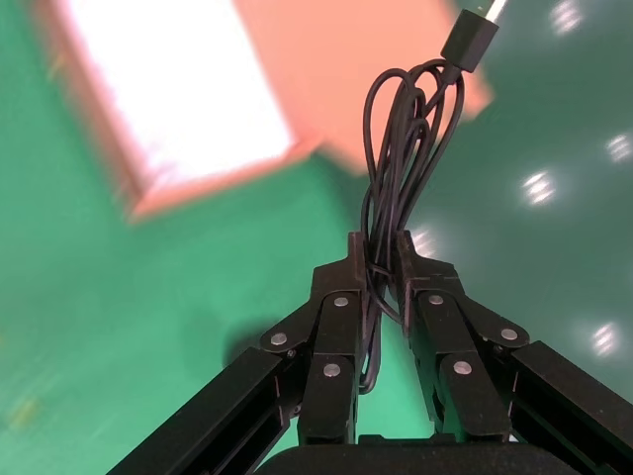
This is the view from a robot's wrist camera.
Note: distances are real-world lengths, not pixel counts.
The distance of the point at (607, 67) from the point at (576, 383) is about 64.0 centimeters.
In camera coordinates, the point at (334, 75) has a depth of 44.3 centimeters.
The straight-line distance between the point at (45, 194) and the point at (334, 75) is 28.6 centimeters.
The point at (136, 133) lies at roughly 39.6 centimeters from the camera.
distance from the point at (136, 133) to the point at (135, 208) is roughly 6.8 centimeters
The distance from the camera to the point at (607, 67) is 55.3 centimeters.
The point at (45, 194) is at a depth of 38.6 centimeters.
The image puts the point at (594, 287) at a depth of 54.3 centimeters.
